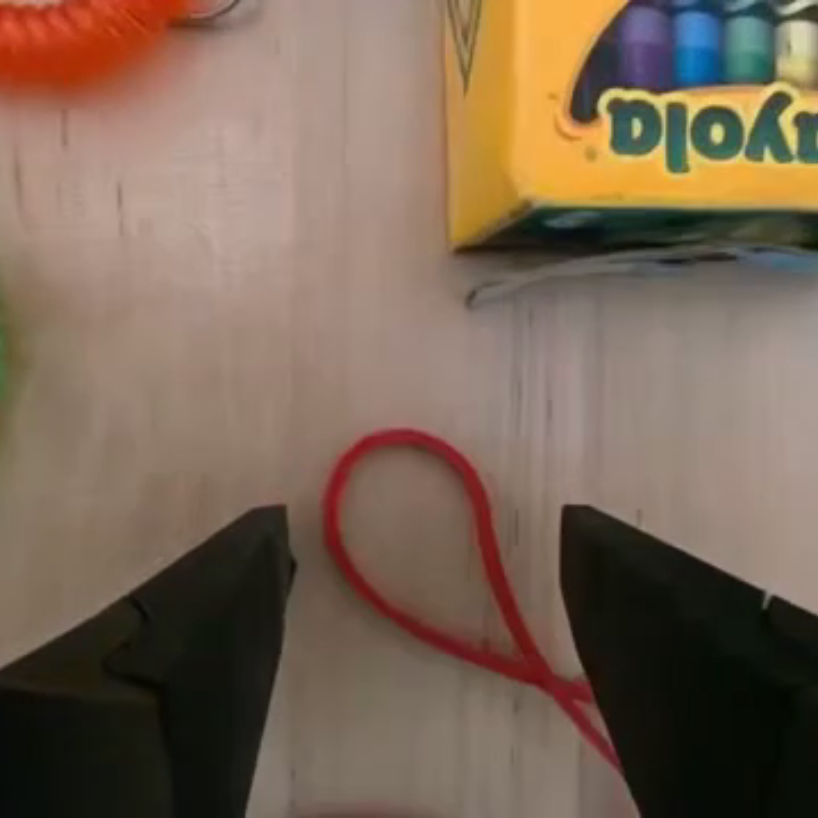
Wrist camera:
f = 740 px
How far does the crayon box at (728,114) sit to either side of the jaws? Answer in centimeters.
right by 4
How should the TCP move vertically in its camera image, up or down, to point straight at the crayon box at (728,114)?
up
